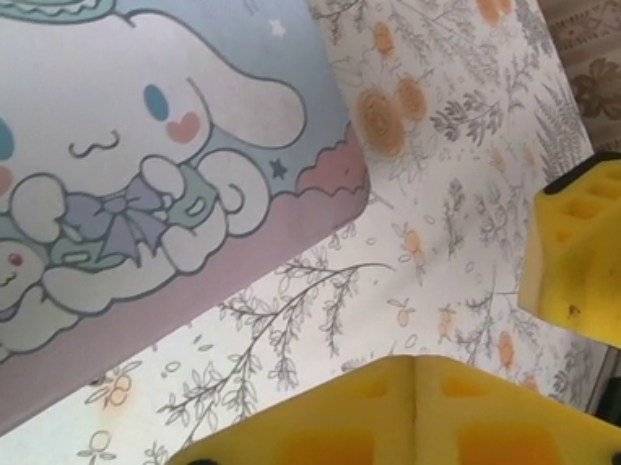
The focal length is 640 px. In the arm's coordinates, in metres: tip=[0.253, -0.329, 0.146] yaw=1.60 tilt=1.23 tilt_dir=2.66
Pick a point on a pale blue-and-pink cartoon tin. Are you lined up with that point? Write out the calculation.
Pale blue-and-pink cartoon tin: pixel (56, 88)
Where the gripper would land if it went straight down: (4, 440)
Error right in the image ≈ -0.040 m (measured in the arm's xy plane; from this camera angle, the point appears right of the landing spot)
Error up in the image ≈ 0.054 m
Image right, in the arm's axes = (cos(yaw), sin(yaw)) = (cos(1.60), sin(1.60)) = (-0.029, 1.000)
Image up, in the arm's axes = (-sin(yaw), cos(yaw)) = (-1.000, -0.029)
Move = error right * image right + error up * image up = -0.040 * (-0.029, 1.000) + 0.054 * (-1.000, -0.029) = (-0.053, -0.042) m
Target = tip + move = (0.253, -0.329) + (-0.053, -0.042) = (0.200, -0.371) m
Length of the move = sqrt((-0.053)^2 + (-0.042)^2) = 0.068 m
Lined up (within 0.02 m)? 0.068 >= 0.02, so no
